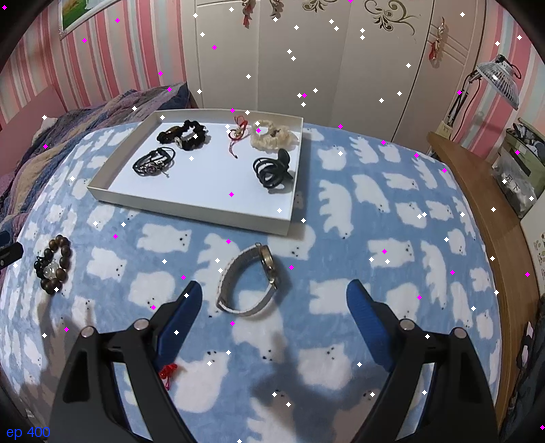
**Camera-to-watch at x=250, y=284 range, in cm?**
Looks like 23.2 centimeters.

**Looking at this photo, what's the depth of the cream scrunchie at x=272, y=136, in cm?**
36.8 centimeters.

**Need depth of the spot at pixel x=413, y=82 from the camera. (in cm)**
74.9 centimeters from the camera.

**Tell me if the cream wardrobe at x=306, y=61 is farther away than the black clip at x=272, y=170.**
Yes

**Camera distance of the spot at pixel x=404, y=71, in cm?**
Estimated at 71.4 centimeters.

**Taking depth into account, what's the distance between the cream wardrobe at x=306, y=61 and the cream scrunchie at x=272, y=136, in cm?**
I'd say 82.5 centimeters.

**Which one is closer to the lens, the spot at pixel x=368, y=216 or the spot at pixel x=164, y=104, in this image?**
I'd say the spot at pixel x=368, y=216.

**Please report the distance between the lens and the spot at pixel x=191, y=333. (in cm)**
I'd estimate 19.5 centimeters.

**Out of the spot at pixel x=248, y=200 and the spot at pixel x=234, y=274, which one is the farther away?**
The spot at pixel x=248, y=200, it's more distant.

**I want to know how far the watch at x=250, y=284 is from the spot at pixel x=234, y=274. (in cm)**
It comes to 2.2 centimeters.

